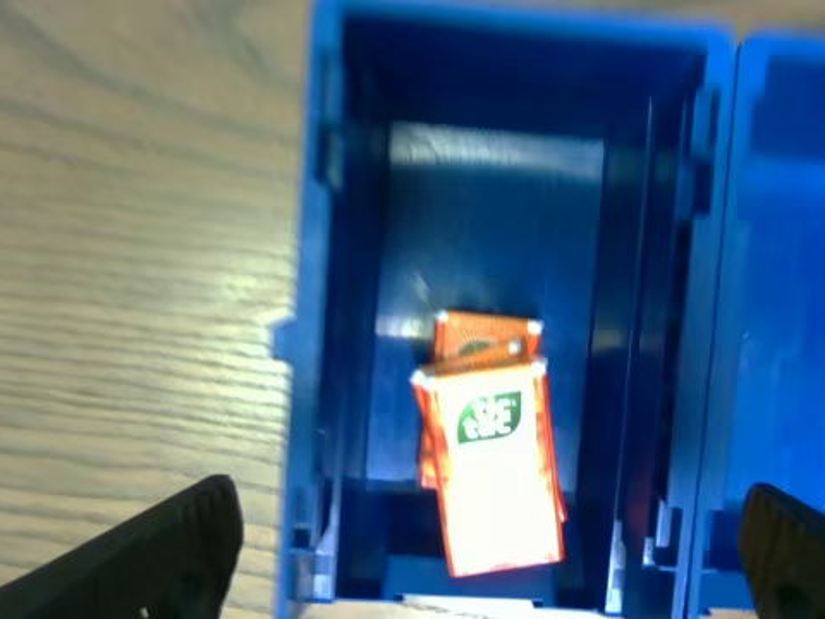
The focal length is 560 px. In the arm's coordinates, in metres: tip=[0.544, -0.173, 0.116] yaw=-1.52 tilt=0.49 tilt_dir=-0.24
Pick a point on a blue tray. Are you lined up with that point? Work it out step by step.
Blue tray: at (782, 301)
Going straight down, the gripper lands at: (459, 433)
Offset right in the picture ≈ 0.127 m
Offset up in the picture ≈ 0.041 m
Picture right, in the arm's axes = (cos(yaw), sin(yaw)) = (cos(-1.52), sin(-1.52)) = (0.051, -0.999)
Picture up, in the arm's axes = (-sin(yaw), cos(yaw)) = (0.999, 0.051)
Move = offset right × picture right + offset up × picture up = 0.127 × (0.051, -0.999) + 0.041 × (0.999, 0.051) = (0.047, -0.125) m
Goal = tip + move = (0.544, -0.173) + (0.047, -0.125) = (0.591, -0.298) m
Distance to move = √(0.047² + (-0.125)²) = 0.134 m
Lined up (within 0.02 m)? 0.134 ≥ 0.02, so no
